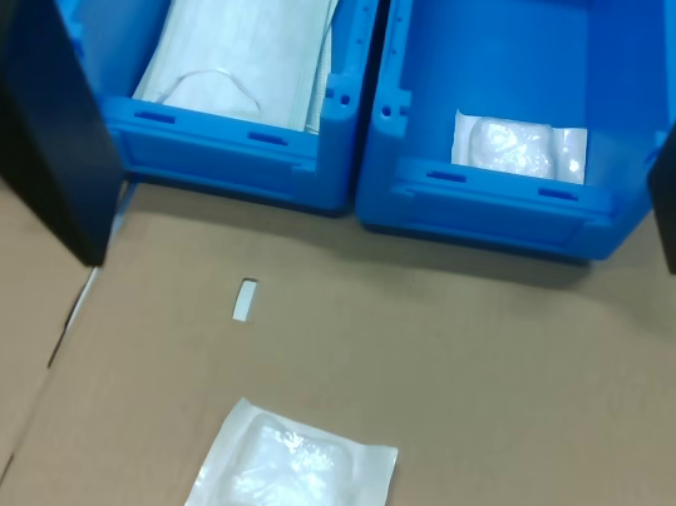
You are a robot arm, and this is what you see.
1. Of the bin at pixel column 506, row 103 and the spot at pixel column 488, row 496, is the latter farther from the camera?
No.
